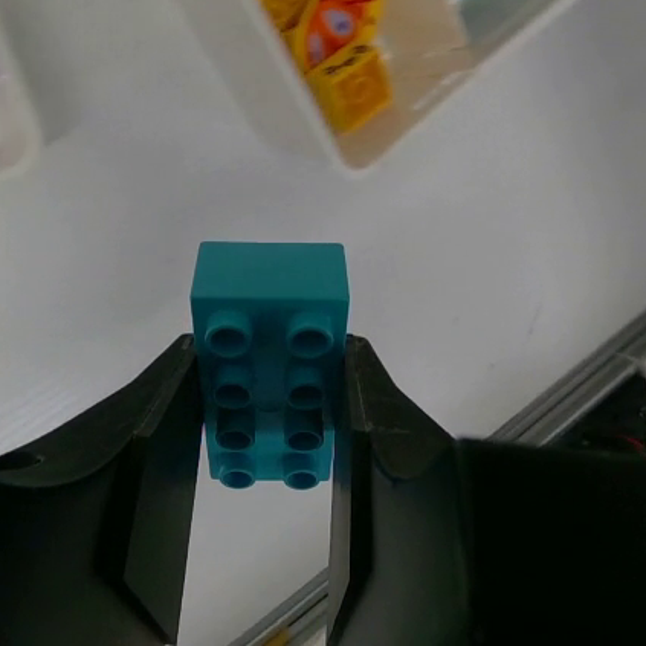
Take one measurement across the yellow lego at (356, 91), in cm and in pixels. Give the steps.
True size ~ 3.8 cm
Edges: (334, 54), (372, 118)
Size in pixels = sqrt((372 - 334)**2 + (118 - 54)**2) = 74 px
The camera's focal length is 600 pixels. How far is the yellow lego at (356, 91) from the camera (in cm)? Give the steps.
Distance from the camera = focal length * true size / size in pixels = 600 * 3.8 / 74 = 30.8 cm
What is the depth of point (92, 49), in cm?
29.0
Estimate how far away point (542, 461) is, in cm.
3.4
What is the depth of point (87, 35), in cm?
28.8
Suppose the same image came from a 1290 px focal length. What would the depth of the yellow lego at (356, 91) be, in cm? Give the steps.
Distance from the camera = focal length * true size / size in pixels = 1290 * 3.8 / 74 = 66.2 cm
